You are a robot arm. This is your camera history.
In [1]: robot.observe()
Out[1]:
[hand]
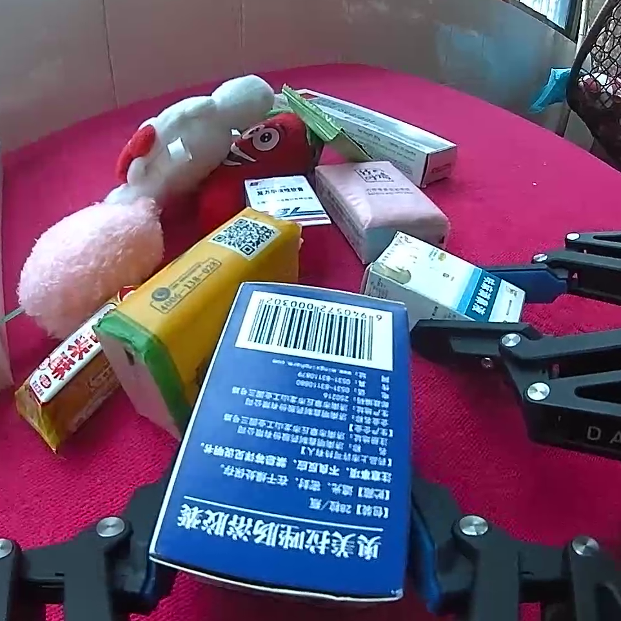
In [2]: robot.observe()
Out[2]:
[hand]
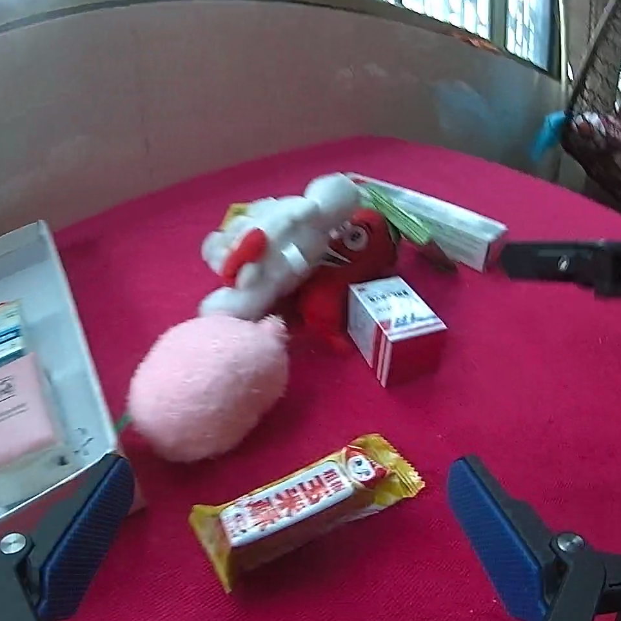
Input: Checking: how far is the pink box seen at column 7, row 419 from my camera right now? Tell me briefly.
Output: Maybe 0.143m.
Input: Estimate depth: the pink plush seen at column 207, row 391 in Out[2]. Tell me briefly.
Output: Roughly 0.147m from the viewpoint.
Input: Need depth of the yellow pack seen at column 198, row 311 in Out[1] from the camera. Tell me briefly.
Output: 0.117m, roughly.
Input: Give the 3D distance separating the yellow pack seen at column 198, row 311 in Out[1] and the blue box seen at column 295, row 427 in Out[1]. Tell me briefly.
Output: Just about 0.050m.
